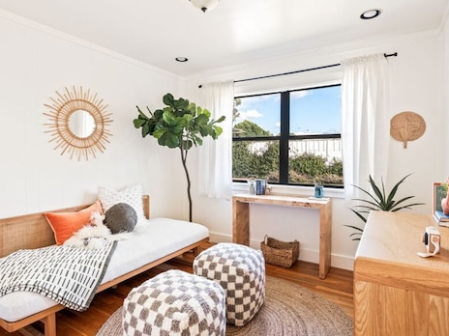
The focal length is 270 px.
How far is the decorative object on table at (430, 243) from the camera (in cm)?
109.3
